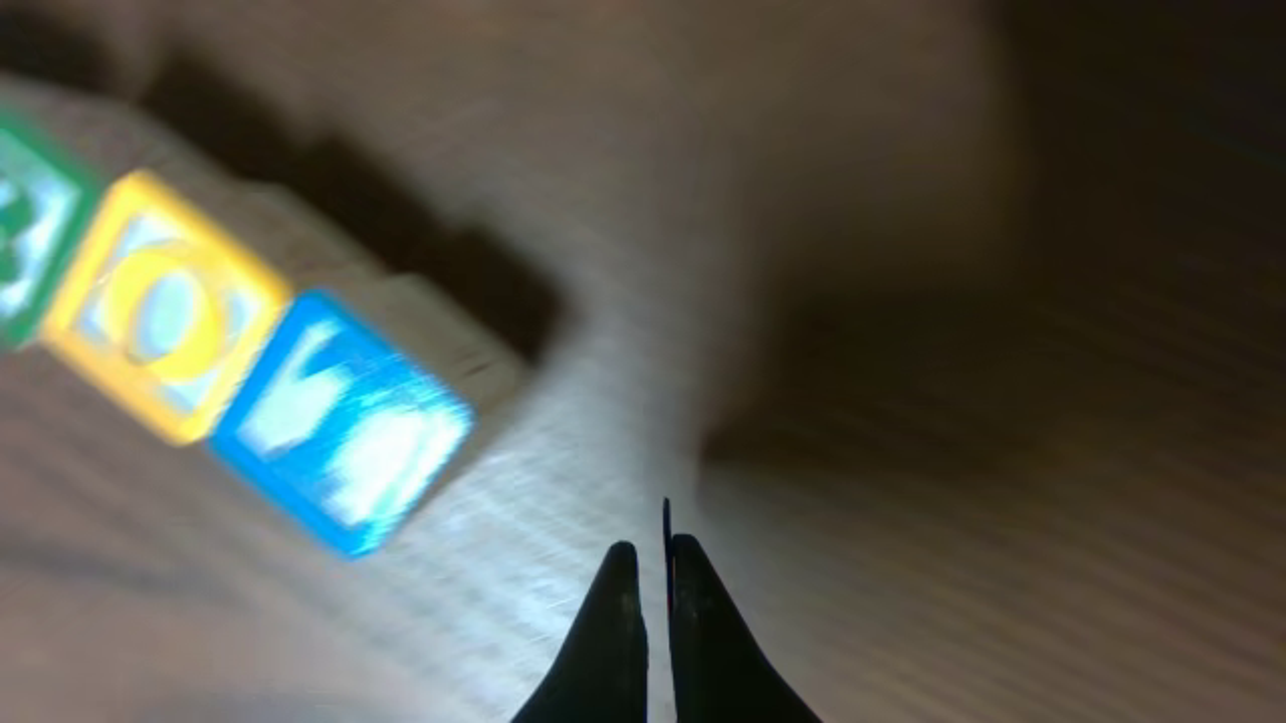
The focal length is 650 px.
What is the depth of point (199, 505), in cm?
13.3
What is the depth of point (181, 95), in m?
0.12
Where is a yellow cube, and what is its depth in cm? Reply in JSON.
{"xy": [171, 302], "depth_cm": 9.2}
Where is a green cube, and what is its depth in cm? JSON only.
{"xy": [51, 191], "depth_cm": 9.2}
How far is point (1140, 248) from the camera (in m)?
0.10
